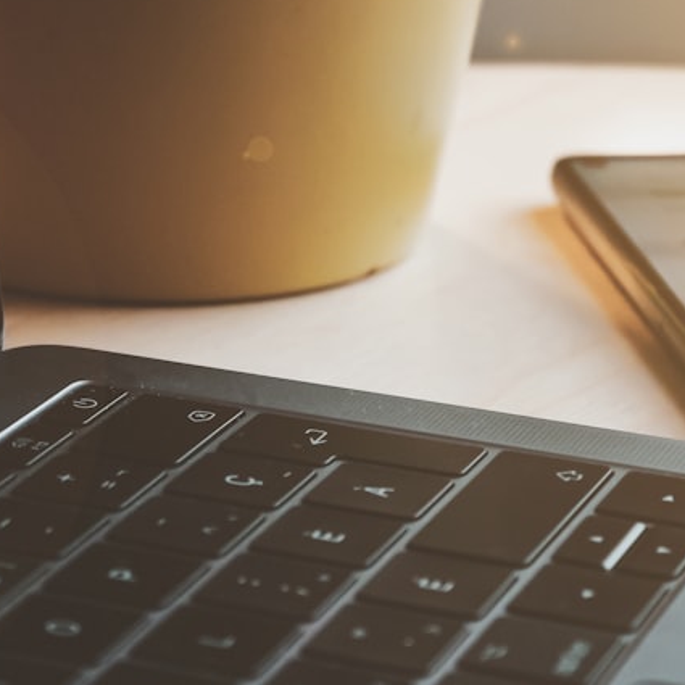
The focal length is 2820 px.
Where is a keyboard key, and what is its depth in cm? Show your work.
Pixel: (350, 445)
Endpoints: (234, 435), (482, 455)
Size in pixels = sqrt((482 - 234)^2 + (455 - 435)^2) = 249 px
Actual size: about 3.2 cm
Depth = focal length * actual size / size in pixels = 2820 * 3.2 / 249 = 36.2 cm
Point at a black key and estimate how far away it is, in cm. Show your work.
Pixel: (510, 508)
Endpoints: (413, 547), (605, 468)
Size in pixels = sqrt((605 - 413)^2 + (547 - 468)^2) = 208 px
Actual size: about 2.5 cm
Depth = focal length * actual size / size in pixels = 2820 * 2.5 / 208 = 33.9 cm
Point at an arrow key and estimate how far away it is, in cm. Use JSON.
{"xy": [672, 500], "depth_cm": 35.0}
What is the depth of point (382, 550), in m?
0.34
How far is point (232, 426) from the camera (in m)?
0.37
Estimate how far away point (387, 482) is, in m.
0.35
